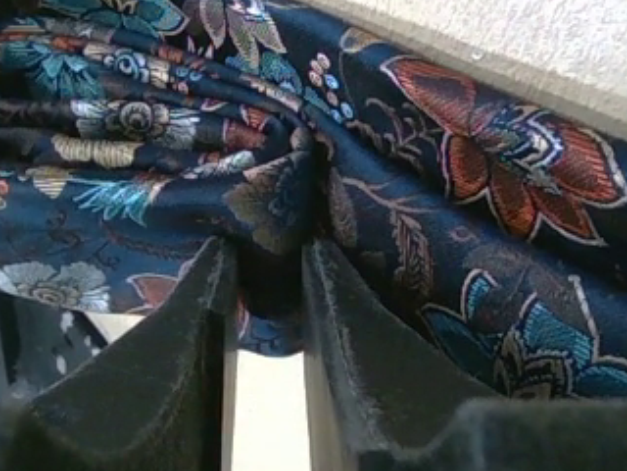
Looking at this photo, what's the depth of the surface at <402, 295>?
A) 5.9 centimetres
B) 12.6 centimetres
B)
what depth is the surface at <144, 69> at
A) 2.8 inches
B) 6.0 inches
B)
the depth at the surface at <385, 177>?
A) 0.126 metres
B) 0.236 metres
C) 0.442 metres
A)
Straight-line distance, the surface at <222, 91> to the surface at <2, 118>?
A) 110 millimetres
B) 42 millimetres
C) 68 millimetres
B)
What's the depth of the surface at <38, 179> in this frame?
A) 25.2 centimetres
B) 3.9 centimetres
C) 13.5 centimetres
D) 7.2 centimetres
C)
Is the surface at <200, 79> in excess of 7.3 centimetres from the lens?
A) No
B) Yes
B)
